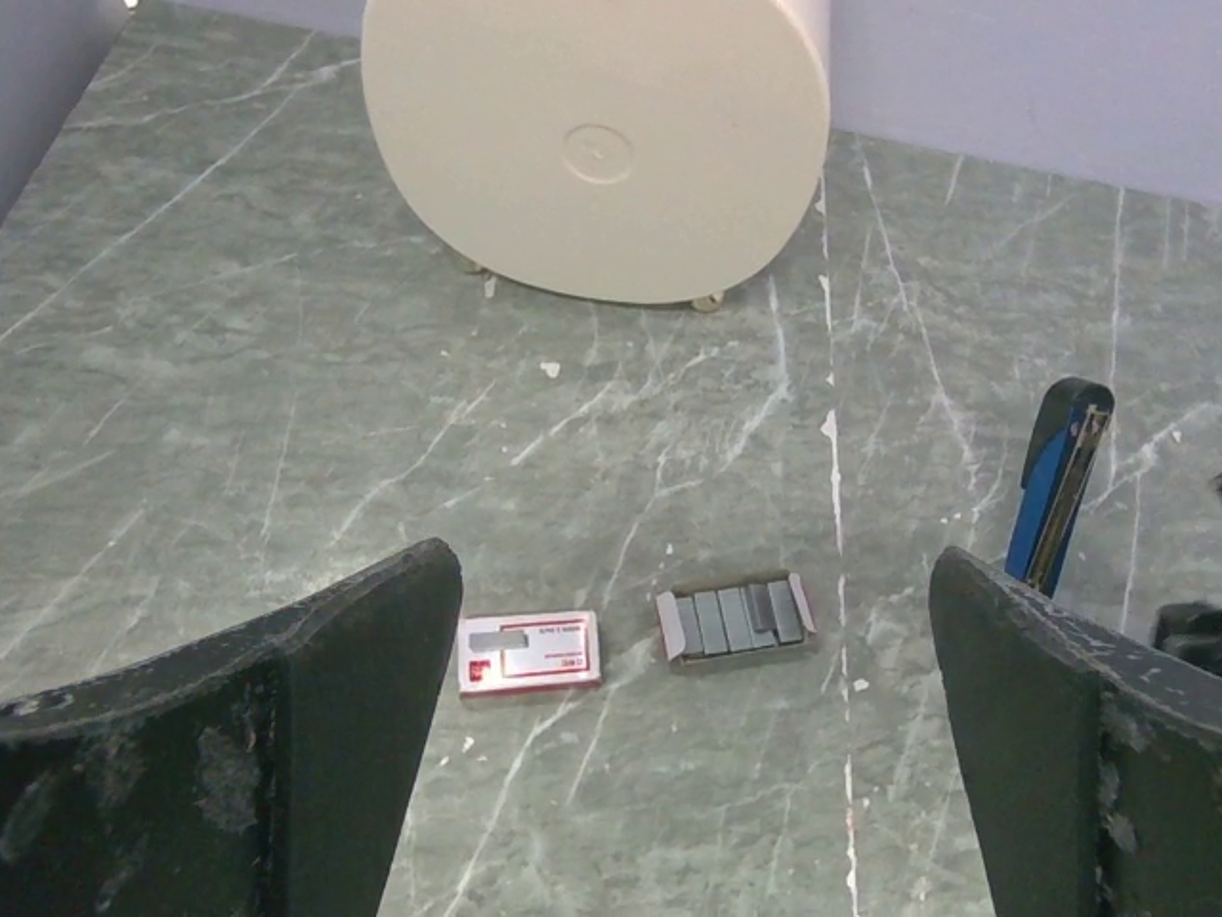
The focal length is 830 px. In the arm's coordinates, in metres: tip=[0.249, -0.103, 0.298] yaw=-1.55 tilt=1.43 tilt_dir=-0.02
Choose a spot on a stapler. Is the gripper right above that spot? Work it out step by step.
Stapler: at (1060, 482)
Going straight down, the gripper lands at: (575, 800)
Error right in the picture ≈ 0.221 m
Error up in the picture ≈ 0.143 m
Picture right, in the arm's axes = (cos(yaw), sin(yaw)) = (cos(-1.55), sin(-1.55)) = (0.021, -1.000)
Picture up, in the arm's axes = (-sin(yaw), cos(yaw)) = (1.000, 0.021)
Move = error right × picture right + error up × picture up = 0.221 × (0.021, -1.000) + 0.143 × (1.000, 0.021) = (0.148, -0.218) m
New position = tip + move = (0.249, -0.103) + (0.148, -0.218) = (0.397, -0.321) m
Length of the move = √(0.148² + (-0.218)²) = 0.263 m
Lined up (within 0.02 m)? 0.263 ≥ 0.02, so no
